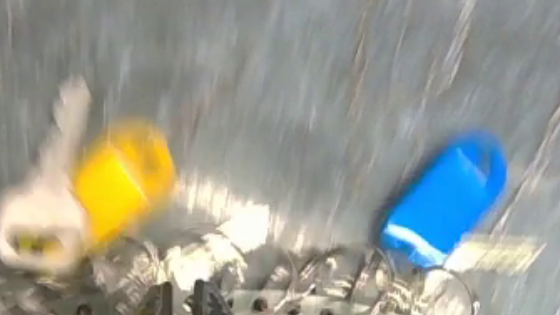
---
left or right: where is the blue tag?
Right.
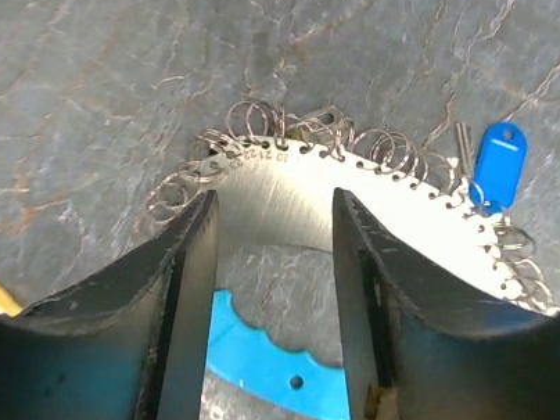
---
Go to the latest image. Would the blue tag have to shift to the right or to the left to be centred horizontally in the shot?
Left.
